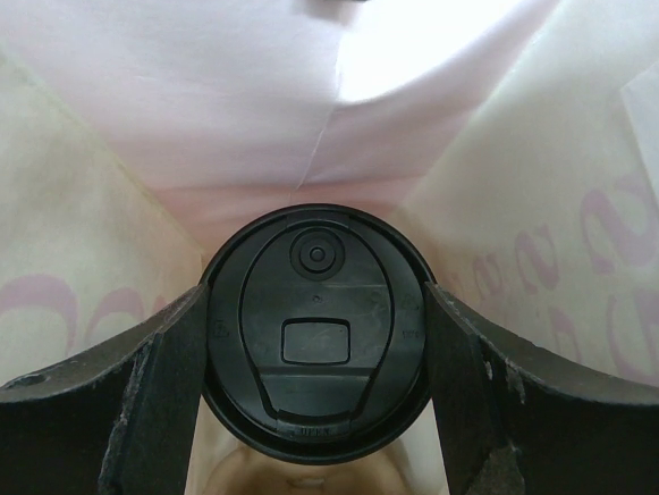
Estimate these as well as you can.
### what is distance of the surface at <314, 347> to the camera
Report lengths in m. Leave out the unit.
0.140

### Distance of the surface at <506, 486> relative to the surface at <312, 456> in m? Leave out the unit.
0.066

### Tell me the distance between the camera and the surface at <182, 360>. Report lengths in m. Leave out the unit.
0.114

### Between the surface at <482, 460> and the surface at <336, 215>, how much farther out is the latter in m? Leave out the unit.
0.047

